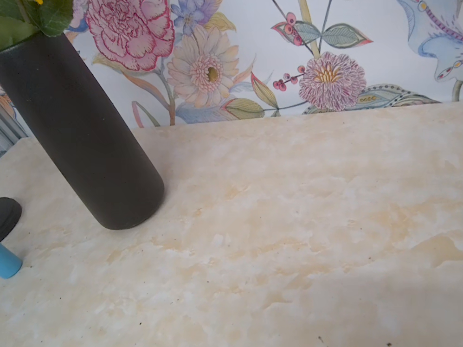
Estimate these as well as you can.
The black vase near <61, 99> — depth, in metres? 0.29
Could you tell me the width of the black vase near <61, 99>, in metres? 0.08
